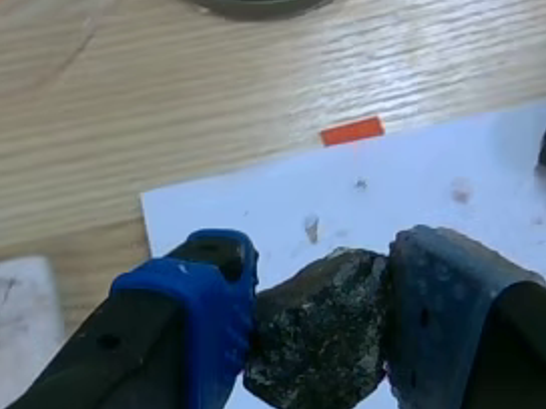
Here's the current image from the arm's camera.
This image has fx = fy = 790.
Looking at this photo, would you say the surface at (153, 265) is nearer to the camera than the surface at (123, 23)? (Y/N)
Answer: Y
Looking at this photo, would you say the mineral at (316, 349) is nearer to the camera than the surface at (312, 75)? (Y/N)
Answer: Y
Looking at this photo, would you say the surface at (364, 269) is nearer to the camera than the surface at (416, 115)? (Y/N)
Answer: Y
Looking at this photo, would you say the surface at (516, 159) is nearer to the camera than the surface at (476, 259)? (Y/N)
Answer: N
how far is the mineral at (316, 349) from the surface at (516, 159) in real life
(in cm) Digits only.
Answer: 14.9
